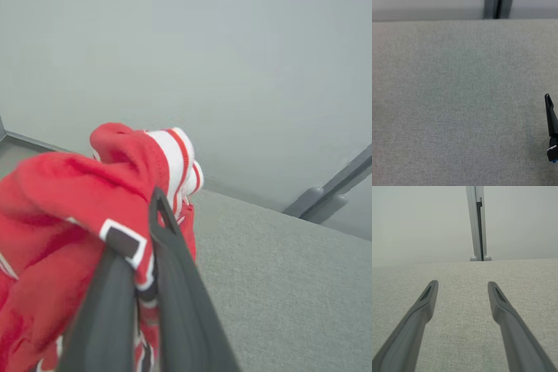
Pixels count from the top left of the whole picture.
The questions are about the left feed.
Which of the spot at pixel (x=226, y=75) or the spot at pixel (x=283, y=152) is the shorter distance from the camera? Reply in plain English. Depth-wise, of the spot at pixel (x=226, y=75) and the spot at pixel (x=283, y=152), the nearer is the spot at pixel (x=226, y=75).
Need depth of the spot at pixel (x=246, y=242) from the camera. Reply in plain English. In camera coordinates, the spot at pixel (x=246, y=242) has a depth of 15.0 in.
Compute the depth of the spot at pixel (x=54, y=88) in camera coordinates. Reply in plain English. From where the picture was taken, the spot at pixel (x=54, y=88) is about 24.4 in away.
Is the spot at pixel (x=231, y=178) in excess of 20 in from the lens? yes
